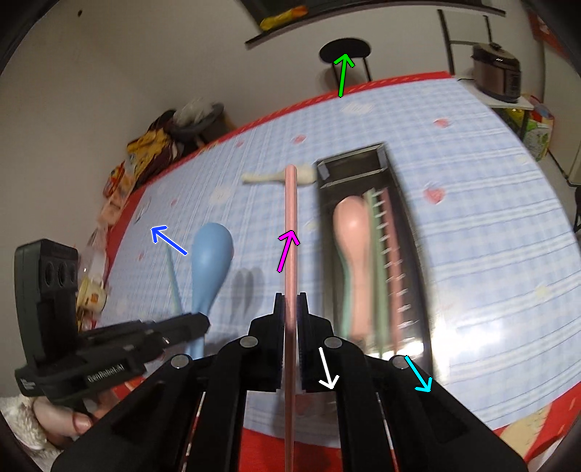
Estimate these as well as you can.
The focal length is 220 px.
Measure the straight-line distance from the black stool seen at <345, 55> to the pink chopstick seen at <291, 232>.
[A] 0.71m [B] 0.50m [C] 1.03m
[C]
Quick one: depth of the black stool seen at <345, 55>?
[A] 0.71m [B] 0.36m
[A]
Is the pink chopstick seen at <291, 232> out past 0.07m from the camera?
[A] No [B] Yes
[B]
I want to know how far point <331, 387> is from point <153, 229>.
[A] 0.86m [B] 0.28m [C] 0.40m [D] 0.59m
[D]
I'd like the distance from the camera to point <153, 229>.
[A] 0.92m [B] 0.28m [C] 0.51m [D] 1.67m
[C]
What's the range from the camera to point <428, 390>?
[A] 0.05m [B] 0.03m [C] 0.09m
[A]
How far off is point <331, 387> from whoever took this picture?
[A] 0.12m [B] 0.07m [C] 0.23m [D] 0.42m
[B]
